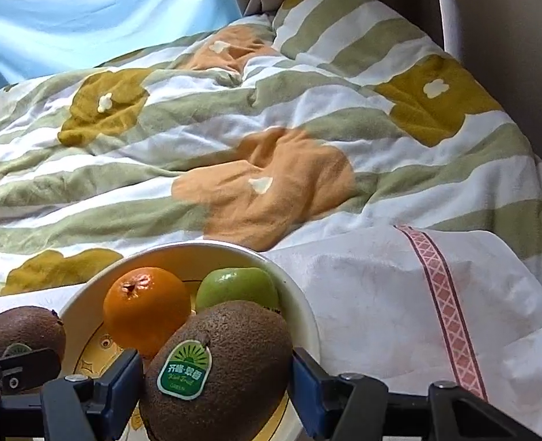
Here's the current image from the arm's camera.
Operator: is the camera less than 20 inches away from point (261, 31)
True or false?
Robot: False
Operator: Checking: how far is point (11, 132) from my camera right now in inches? No need to be exact. Leave out the unit.
Robot: 39
Operator: quick q: point (501, 333) under 5 inches from the cam? True or false?
Robot: False
Operator: As seen in the photo, which lies farther from the camera: point (53, 393) or point (59, 169)?
Robot: point (59, 169)
Operator: Check: point (360, 351) nearer than 20 inches to camera? True or false?
Robot: True
